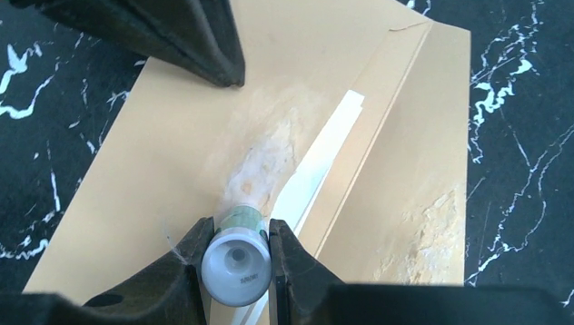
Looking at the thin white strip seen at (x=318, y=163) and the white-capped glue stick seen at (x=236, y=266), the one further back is the thin white strip.
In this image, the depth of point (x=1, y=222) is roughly 16.6 centimetres.
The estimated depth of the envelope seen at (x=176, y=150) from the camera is 17.6 centimetres.
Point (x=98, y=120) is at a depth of 17.5 centimetres.
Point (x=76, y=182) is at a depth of 17.2 centimetres.
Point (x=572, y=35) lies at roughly 20.5 centimetres from the camera.
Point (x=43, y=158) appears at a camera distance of 17.1 centimetres.
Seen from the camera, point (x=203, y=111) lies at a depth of 17.9 centimetres.
